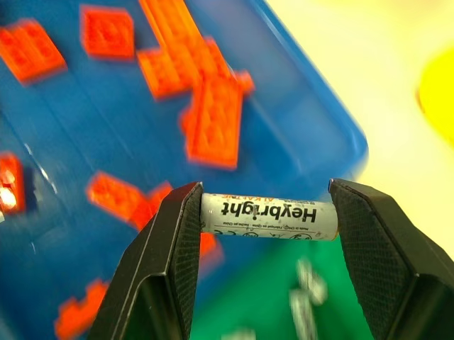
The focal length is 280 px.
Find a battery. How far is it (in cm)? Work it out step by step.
Position in the image: (267, 218)
Edges: (202, 212), (337, 223)
Size in pixels = sqrt((337 - 202)**2 + (223 - 212)**2) = 135 px
Real size ~ 4.6 cm
Depth = focal length * real size / size in pixels = 280 * 4.6 / 135 = 9.5 cm
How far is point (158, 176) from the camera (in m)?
0.180
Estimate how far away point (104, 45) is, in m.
0.194
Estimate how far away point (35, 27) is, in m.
0.186
